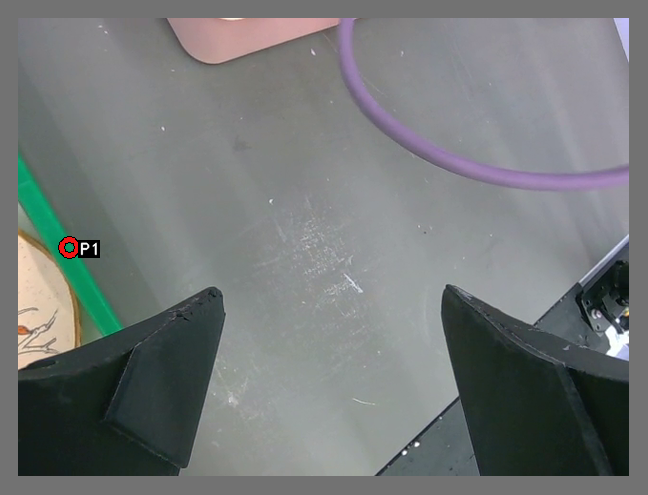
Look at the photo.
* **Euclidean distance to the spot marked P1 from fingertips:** 0.17 metres
